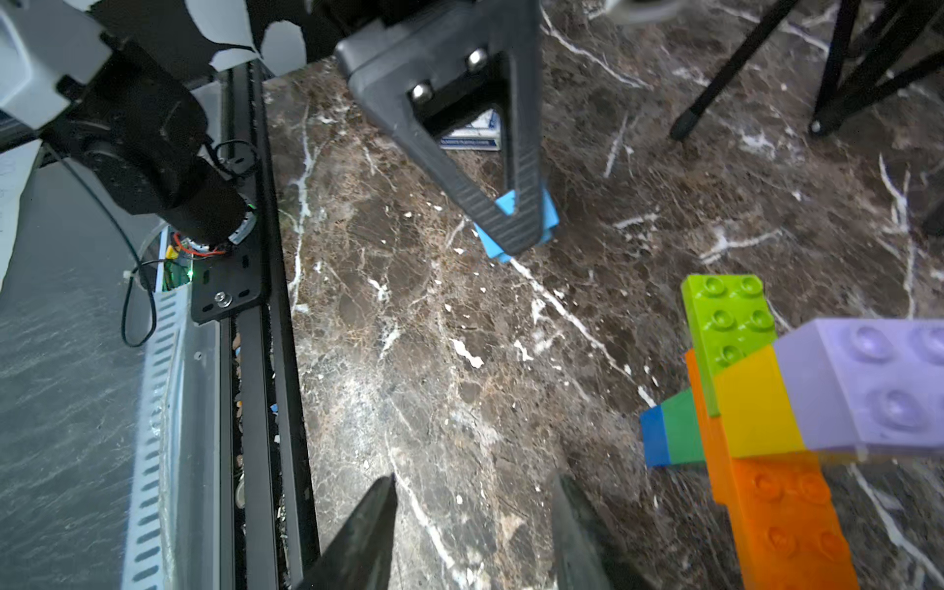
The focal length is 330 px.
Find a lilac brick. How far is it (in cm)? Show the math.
Position in the image: (847, 400)
Edges: (858, 319), (858, 452)
Size in the image = 452 - 319 = 133 px
Actual size ≈ 3.3 cm
Distance = focal length * actual size / size in the image = 330 * 3.3 / 133 = 8.2 cm
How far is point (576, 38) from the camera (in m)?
0.419
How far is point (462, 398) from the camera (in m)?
0.253
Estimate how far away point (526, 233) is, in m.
0.133
